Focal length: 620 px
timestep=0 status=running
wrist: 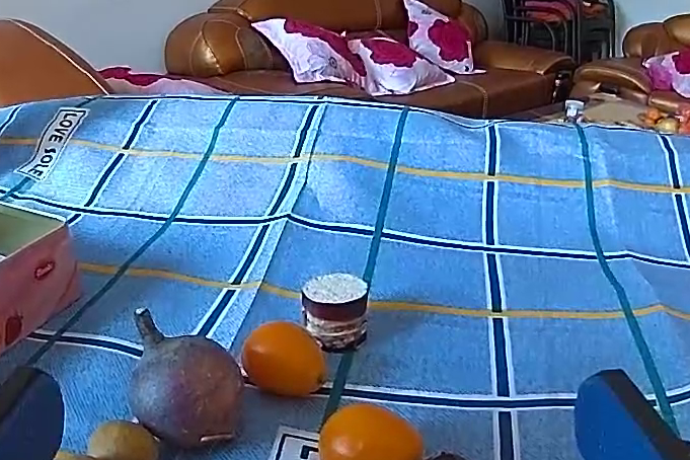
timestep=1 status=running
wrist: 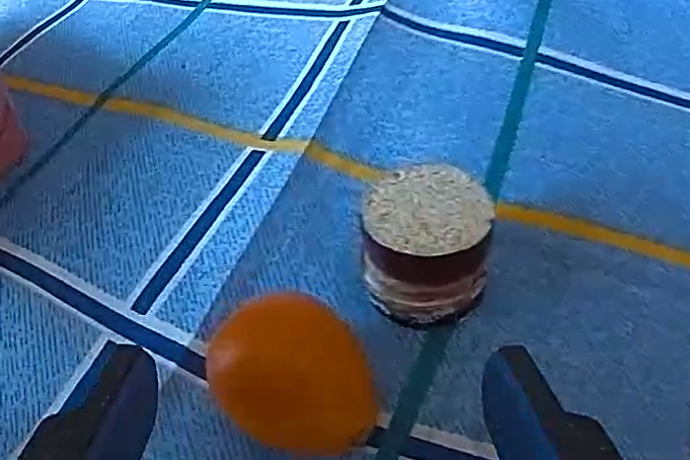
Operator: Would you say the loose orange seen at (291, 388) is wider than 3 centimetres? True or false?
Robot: True
